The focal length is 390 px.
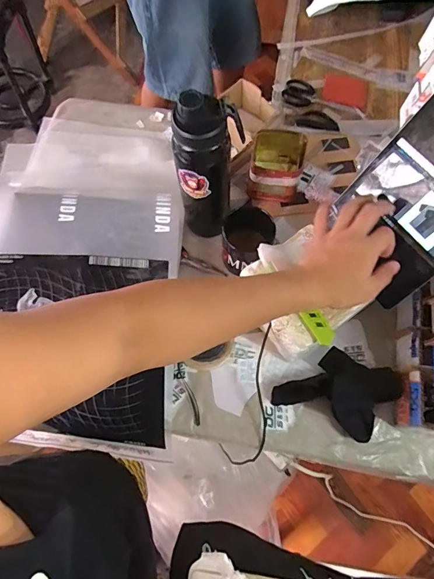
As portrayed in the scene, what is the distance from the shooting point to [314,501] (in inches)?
47.24

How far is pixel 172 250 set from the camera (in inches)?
24.10

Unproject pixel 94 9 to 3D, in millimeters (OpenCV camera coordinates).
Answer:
(-545, -1241, 1725)

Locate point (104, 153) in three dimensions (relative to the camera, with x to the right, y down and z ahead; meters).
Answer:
(-0.217, -0.261, 0.747)

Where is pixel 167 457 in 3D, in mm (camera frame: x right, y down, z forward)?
(-80, 268, 622)

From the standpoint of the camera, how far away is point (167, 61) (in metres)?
1.176

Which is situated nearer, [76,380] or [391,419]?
[76,380]

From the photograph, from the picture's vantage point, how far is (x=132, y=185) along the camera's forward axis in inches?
27.95

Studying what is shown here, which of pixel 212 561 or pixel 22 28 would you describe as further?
pixel 22 28

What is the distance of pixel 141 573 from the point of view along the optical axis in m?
0.459

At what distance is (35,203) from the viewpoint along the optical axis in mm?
617

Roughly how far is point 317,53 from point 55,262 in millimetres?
768

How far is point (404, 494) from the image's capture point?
3.822 ft

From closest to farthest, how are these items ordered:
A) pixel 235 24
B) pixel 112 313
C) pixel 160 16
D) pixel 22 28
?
pixel 112 313
pixel 160 16
pixel 235 24
pixel 22 28

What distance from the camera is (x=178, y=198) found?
674 millimetres

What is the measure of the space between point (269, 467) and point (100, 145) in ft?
2.437

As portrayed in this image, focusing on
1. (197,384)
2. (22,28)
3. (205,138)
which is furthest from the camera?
(22,28)

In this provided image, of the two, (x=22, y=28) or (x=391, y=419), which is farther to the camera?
(x=22, y=28)

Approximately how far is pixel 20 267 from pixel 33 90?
5.083 feet

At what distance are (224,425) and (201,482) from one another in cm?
38.1

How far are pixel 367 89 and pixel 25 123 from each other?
4.754 feet

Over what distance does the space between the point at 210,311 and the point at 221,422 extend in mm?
259

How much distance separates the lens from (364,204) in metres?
0.470
